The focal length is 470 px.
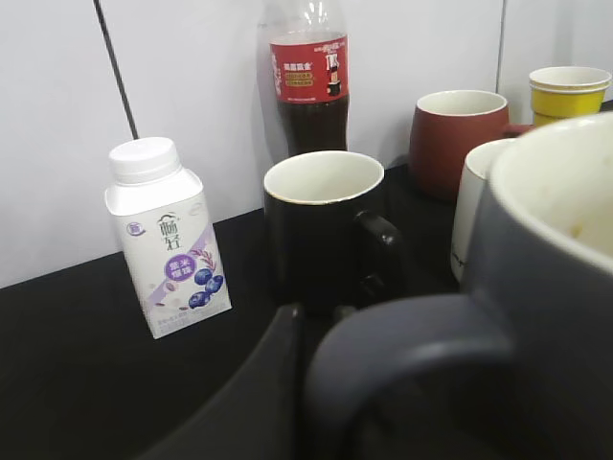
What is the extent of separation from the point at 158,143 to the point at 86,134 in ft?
0.379

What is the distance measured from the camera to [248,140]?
43.8cm

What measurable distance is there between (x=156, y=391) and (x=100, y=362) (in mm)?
50

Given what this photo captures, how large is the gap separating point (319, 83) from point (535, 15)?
0.333 m

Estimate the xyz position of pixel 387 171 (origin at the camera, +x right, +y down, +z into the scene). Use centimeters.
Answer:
(8.7, -4.7, 51.0)

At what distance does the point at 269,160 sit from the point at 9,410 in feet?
0.922

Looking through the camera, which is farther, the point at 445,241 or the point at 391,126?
the point at 391,126

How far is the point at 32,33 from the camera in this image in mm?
334

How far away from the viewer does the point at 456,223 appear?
321mm

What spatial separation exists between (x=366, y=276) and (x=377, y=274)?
12 mm

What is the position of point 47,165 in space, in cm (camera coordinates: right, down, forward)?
(-20.2, -3.8, 37.0)

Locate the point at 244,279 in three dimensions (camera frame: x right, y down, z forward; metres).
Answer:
(-0.047, 0.049, 0.357)

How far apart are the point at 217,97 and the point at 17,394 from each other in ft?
0.860

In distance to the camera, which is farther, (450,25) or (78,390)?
(450,25)

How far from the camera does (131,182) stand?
0.280 m

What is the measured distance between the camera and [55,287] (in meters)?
0.376

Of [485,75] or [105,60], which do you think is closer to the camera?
[105,60]

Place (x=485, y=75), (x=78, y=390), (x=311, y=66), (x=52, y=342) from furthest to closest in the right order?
(x=485, y=75) > (x=311, y=66) > (x=52, y=342) > (x=78, y=390)

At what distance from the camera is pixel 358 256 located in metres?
0.290

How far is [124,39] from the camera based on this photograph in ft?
1.186

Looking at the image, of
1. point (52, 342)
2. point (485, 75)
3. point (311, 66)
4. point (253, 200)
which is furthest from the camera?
point (485, 75)

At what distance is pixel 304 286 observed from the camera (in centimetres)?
30.5

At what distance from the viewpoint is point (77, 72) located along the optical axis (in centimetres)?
35.5
